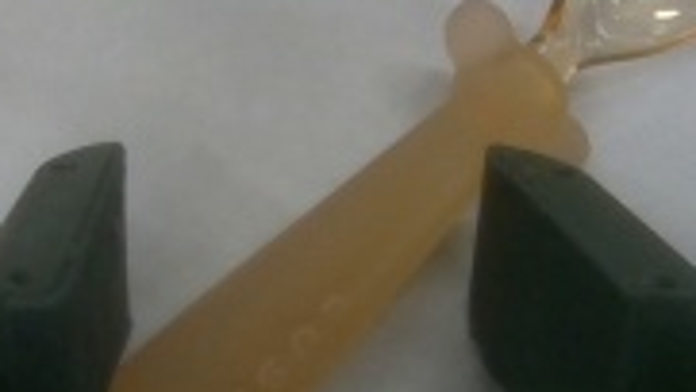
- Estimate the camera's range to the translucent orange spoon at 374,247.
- From the viewpoint of this photo, the translucent orange spoon at 374,247 is 112 mm away.
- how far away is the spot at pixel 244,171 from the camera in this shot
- The distance from the camera to the spot at pixel 244,171 is 117 mm.
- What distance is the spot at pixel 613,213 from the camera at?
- Relative to the camera, the spot at pixel 613,213 sits at a depth of 82 mm.
